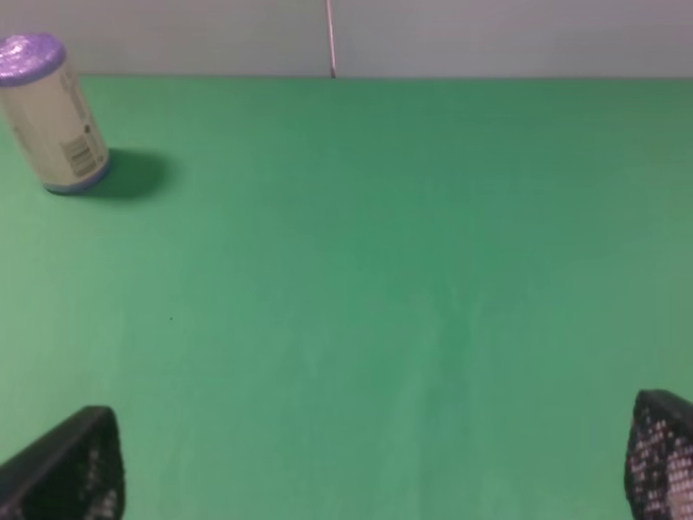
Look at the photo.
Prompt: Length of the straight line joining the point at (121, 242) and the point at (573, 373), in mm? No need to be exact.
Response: 349 millimeters.

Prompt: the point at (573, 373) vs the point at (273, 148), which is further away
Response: The point at (273, 148).

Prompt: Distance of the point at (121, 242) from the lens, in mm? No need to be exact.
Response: 525 millimeters.

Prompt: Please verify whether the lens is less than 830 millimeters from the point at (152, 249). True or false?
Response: True.

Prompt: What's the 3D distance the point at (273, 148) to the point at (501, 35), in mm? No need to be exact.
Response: 243 millimeters.

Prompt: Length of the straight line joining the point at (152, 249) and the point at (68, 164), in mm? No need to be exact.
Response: 111 millimeters.

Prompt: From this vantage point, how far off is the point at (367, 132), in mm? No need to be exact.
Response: 608 millimeters.

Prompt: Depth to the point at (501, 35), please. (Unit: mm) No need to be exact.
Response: 630 millimeters.

